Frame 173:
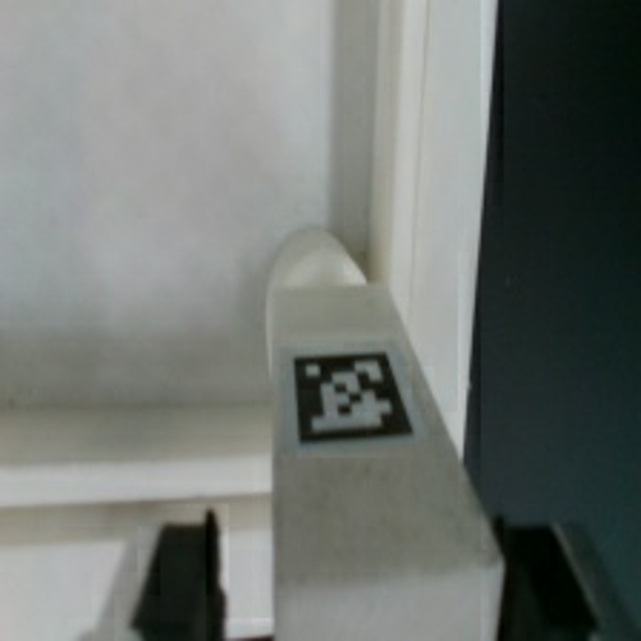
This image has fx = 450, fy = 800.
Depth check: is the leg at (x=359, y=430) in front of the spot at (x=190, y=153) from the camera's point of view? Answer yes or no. yes
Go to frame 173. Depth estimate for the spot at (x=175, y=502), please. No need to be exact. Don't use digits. one hundred thirty-five millimetres
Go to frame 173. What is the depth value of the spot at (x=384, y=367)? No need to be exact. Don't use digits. ninety-five millimetres
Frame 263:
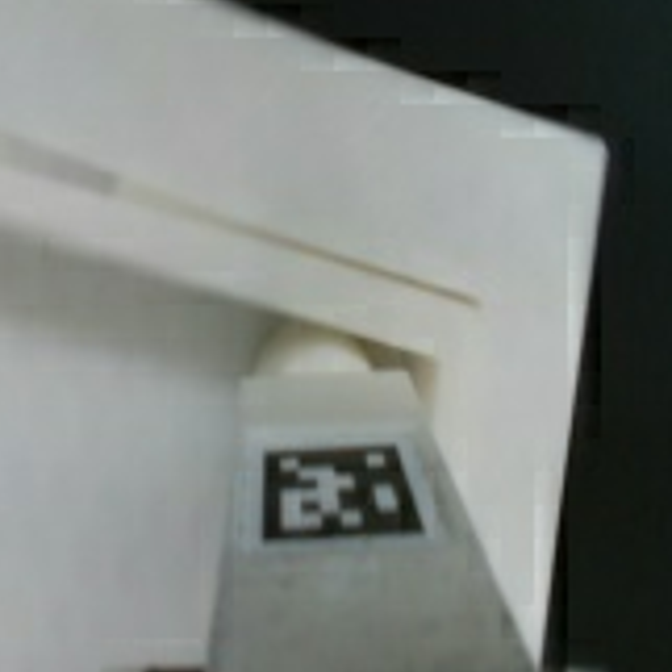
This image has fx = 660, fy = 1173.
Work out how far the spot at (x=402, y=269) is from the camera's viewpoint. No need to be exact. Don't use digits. one hundred twenty-two millimetres
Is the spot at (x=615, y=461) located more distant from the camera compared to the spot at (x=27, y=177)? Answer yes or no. yes
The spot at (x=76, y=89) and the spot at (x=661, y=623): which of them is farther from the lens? the spot at (x=661, y=623)
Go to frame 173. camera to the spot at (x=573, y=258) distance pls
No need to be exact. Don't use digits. one hundred seventy-nine millimetres
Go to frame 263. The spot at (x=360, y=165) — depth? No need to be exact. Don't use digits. one hundred twenty millimetres
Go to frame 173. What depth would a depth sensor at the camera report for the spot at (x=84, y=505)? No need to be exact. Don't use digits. one hundred thirty-two millimetres
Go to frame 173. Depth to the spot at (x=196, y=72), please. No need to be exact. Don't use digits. one hundred forty-three millimetres
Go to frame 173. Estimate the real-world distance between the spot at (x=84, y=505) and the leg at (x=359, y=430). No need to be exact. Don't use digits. ninety-three millimetres
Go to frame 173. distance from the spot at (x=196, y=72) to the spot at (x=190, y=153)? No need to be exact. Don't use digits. fourteen millimetres
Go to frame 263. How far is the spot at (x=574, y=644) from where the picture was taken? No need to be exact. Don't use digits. one hundred sixty-four millimetres
